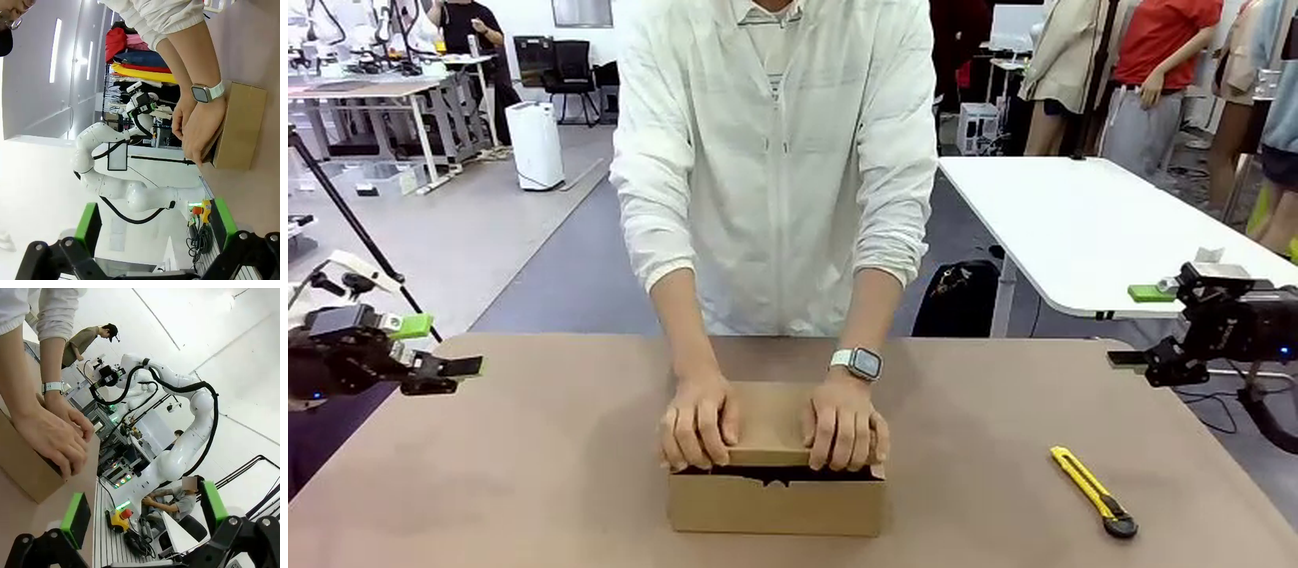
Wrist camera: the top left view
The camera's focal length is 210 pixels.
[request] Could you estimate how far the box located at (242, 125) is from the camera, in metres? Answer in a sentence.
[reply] The depth of the box located at (242, 125) is 0.386 metres.
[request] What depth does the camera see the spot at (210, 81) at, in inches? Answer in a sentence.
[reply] The distance between the lens and the spot at (210, 81) is 14.5 inches.
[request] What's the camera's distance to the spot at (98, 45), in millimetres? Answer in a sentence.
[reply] The spot at (98, 45) has a depth from the camera of 5796 millimetres.
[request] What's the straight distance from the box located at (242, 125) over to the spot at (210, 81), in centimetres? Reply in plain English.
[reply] Straight-line distance, the box located at (242, 125) to the spot at (210, 81): 10.9 centimetres.
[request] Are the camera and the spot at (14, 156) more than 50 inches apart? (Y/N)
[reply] Y.
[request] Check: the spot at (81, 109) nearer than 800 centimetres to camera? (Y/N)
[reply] Y.
